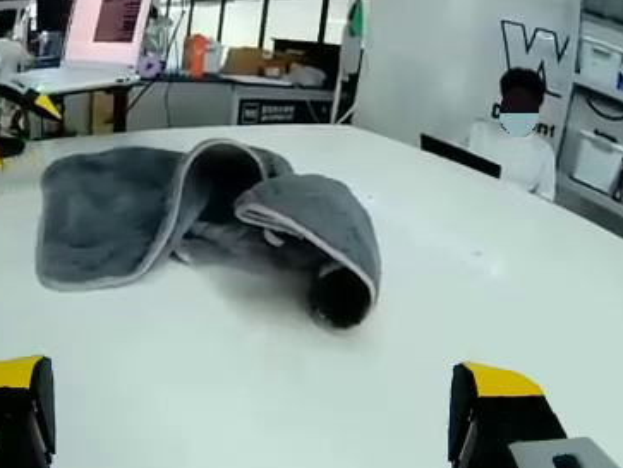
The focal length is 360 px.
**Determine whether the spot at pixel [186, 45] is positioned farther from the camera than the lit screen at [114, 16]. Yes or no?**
yes

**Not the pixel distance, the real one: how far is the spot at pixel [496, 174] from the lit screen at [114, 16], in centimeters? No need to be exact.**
115cm

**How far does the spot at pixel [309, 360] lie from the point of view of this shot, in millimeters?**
263mm

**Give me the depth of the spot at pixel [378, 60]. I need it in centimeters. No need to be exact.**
259cm

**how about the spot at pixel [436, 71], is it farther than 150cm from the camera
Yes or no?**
yes

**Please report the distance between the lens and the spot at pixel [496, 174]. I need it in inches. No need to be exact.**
40in

